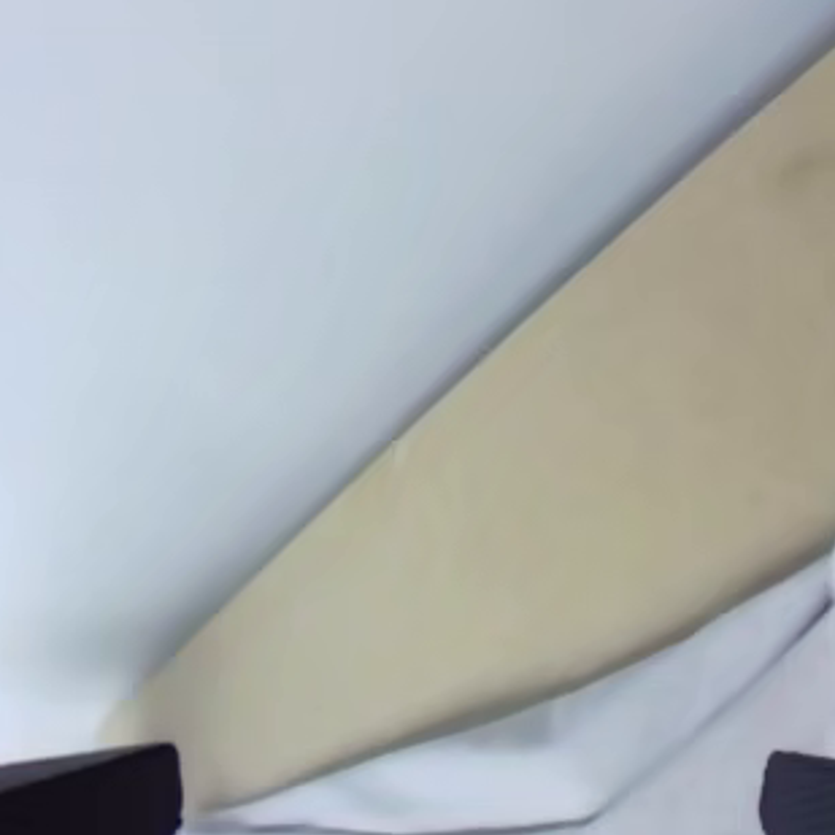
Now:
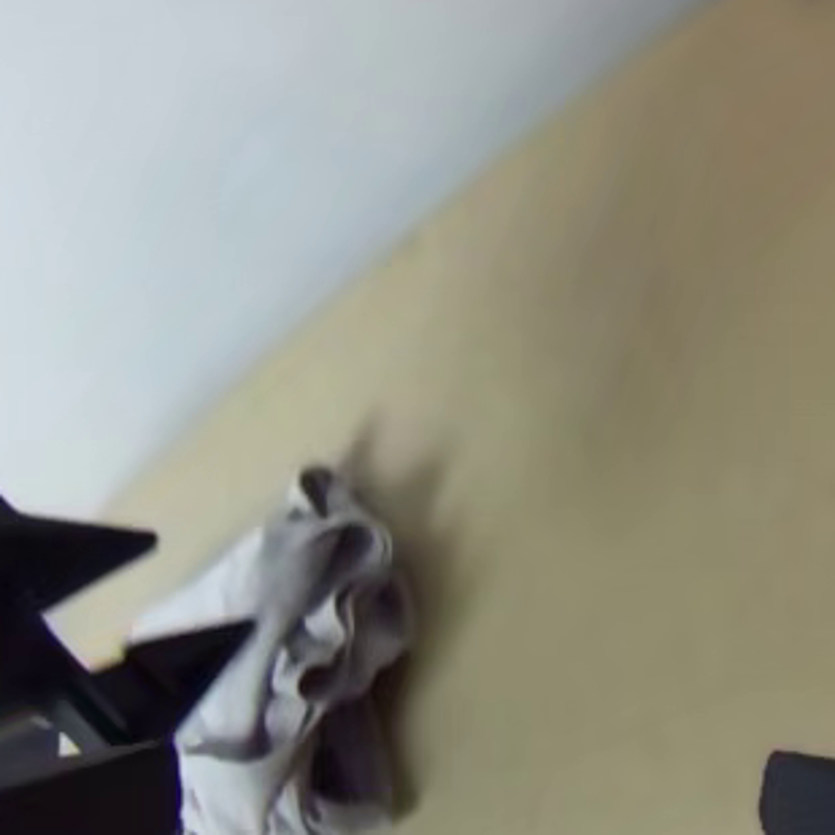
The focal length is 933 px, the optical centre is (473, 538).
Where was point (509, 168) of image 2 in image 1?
[469, 391]
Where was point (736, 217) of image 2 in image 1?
[729, 487]
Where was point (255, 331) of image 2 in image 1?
[234, 551]
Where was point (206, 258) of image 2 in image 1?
[167, 499]
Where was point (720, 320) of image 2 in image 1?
[721, 618]
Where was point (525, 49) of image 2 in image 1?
[466, 255]
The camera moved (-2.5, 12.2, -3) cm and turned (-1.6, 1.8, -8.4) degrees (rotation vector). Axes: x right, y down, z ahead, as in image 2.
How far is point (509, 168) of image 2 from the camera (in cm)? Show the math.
In image 1: (469, 391)
Lens distortion: too large to triangulate
Depth by eye ≈ 50.2 cm
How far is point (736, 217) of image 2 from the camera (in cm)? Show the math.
In image 1: (729, 487)
Lens distortion: too large to triangulate
Depth by eye ≈ 37.0 cm
